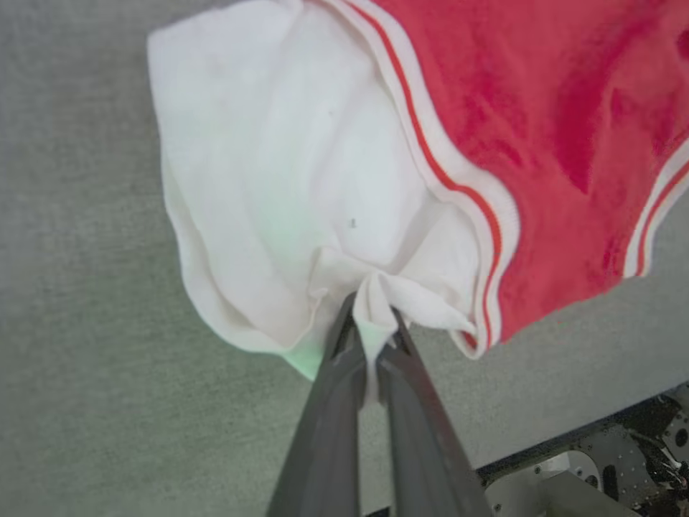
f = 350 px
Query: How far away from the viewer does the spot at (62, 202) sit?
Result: 0.133 metres
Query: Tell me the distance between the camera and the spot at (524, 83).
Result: 0.152 metres
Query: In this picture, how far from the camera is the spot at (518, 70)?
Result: 0.150 metres
